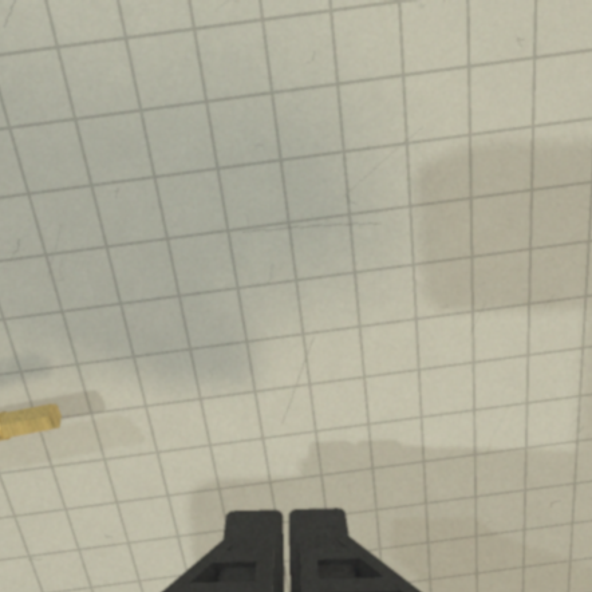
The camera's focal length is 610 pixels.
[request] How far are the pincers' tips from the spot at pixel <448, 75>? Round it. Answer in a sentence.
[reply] The distance separating the spot at pixel <448, 75> from the fingertips is 9 centimeters.
